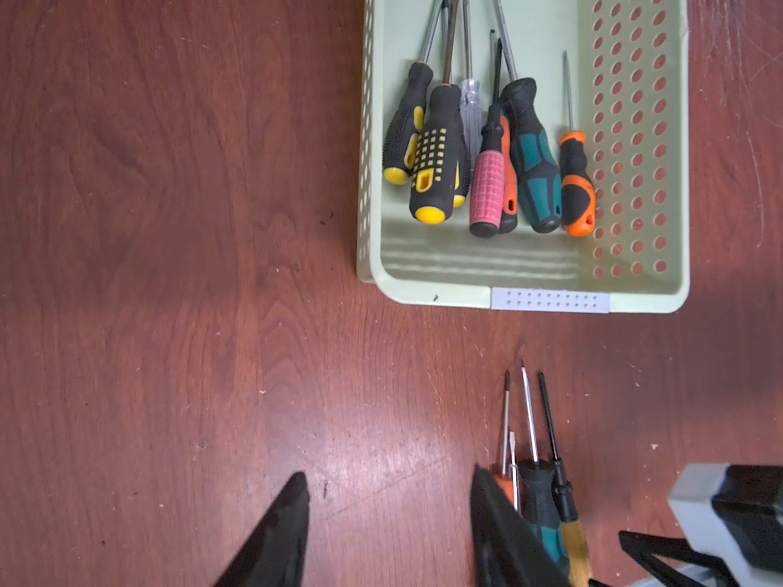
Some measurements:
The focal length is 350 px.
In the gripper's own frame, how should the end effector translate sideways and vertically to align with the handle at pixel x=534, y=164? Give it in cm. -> Right 10.4 centimetres / up 4.1 centimetres.
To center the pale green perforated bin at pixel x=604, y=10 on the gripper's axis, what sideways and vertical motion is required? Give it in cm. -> Right 17.6 centimetres / up 14.4 centimetres.
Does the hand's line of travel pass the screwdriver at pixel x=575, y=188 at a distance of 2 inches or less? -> No.
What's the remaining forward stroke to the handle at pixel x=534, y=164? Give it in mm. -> 207 millimetres.
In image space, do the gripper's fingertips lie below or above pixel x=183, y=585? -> Above.
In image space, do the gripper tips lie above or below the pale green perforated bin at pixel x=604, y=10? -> Below.
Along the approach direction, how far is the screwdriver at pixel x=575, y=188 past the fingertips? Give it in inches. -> 8.5 inches.
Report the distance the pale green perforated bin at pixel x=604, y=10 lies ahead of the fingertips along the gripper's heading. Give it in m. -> 0.295 metres.
